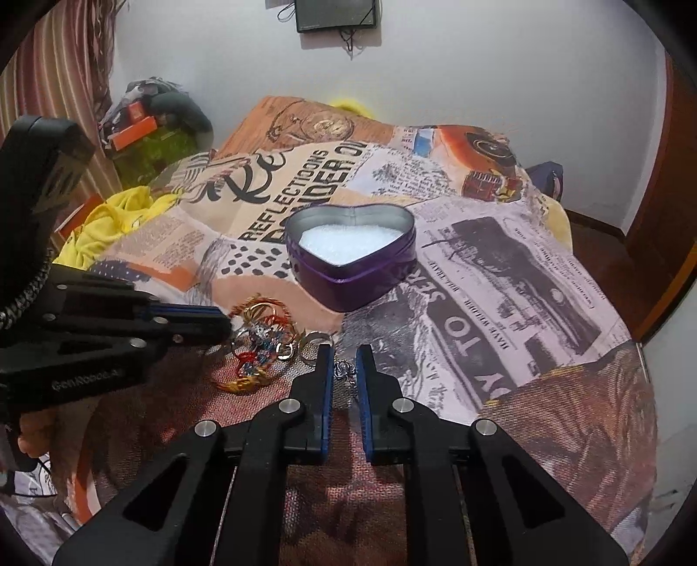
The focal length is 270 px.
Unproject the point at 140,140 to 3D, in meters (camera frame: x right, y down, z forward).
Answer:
(-1.124, -0.833, 1.038)

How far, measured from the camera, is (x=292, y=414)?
0.242 feet

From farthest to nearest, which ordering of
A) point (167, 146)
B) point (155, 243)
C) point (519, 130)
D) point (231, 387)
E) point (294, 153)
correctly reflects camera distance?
point (167, 146) > point (519, 130) > point (294, 153) > point (155, 243) > point (231, 387)

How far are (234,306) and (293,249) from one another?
5.9 cm

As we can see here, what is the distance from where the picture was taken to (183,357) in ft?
0.469

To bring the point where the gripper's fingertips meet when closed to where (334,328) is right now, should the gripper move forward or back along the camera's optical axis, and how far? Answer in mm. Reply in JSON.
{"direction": "forward", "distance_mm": 36}

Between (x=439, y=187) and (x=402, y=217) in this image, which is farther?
(x=439, y=187)

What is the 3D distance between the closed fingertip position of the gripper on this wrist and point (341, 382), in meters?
0.018

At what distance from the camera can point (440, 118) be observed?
112.9 cm

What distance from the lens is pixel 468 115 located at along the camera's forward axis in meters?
1.064

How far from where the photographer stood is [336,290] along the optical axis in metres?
0.161

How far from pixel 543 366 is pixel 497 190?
332 mm

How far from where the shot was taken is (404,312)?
0.538 feet

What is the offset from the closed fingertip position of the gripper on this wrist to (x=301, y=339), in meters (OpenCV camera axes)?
(-0.024, -0.005, 0.033)

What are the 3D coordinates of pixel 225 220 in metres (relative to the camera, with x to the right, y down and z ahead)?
(-0.129, -0.076, 0.278)

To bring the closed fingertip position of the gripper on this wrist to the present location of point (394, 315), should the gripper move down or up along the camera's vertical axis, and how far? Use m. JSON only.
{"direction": "up", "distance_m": 0.020}

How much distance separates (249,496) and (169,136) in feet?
5.990

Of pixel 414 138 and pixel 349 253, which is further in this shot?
pixel 414 138

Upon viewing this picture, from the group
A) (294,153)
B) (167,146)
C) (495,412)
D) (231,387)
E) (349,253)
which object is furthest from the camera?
(167,146)

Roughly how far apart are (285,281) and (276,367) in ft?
0.245

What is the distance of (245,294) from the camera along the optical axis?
0.634 feet

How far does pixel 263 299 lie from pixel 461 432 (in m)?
0.155

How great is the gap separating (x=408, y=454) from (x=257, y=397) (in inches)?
3.69

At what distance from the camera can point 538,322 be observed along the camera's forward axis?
0.145 meters

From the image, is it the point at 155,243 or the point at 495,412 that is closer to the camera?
the point at 495,412

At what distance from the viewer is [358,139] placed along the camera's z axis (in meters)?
0.552

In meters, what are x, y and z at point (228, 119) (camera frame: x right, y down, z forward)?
(-0.694, -1.061, 1.343)
